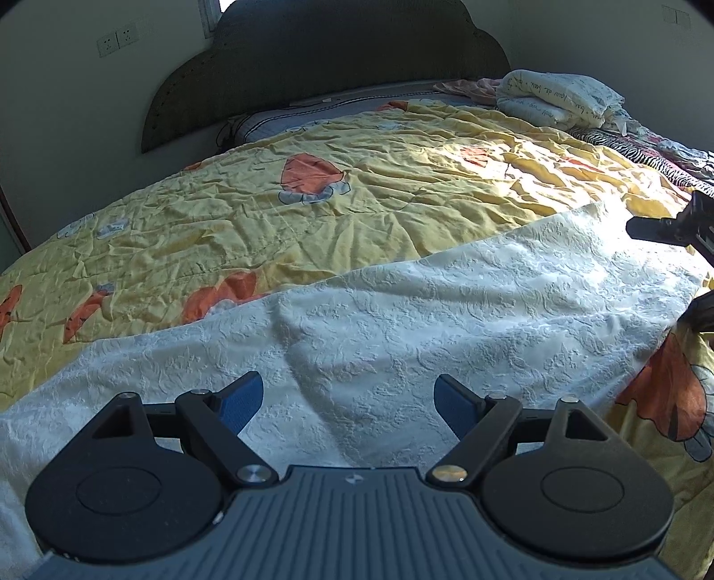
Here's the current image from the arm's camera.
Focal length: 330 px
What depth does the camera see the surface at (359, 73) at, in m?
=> 1.309
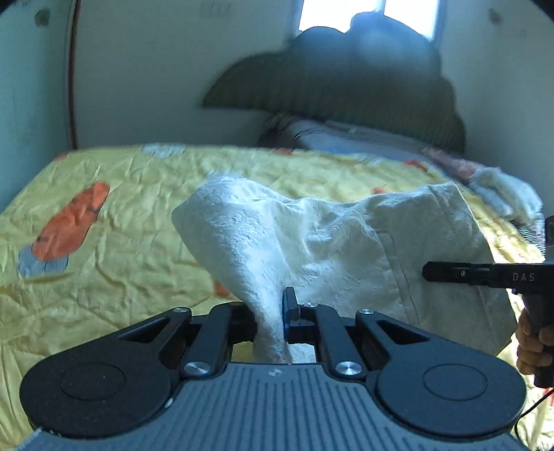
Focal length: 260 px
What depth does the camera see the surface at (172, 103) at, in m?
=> 1.128
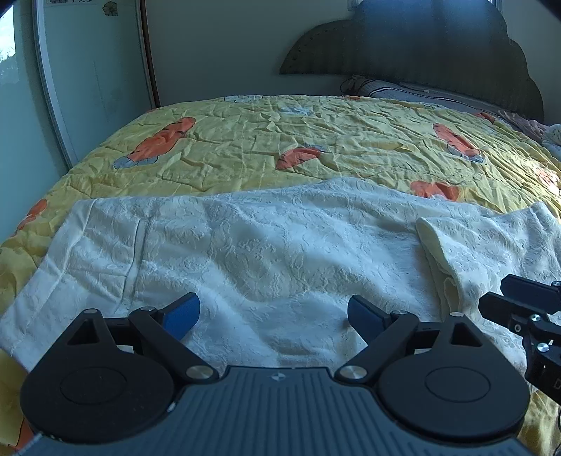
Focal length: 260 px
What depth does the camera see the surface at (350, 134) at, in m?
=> 0.422
